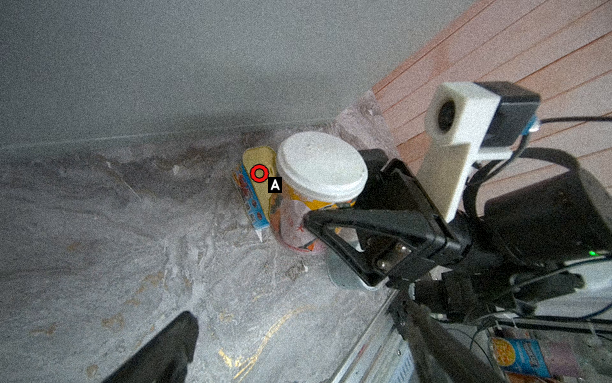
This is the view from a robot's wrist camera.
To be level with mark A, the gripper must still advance 203 mm.
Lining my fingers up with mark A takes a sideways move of 49 mm to the left.
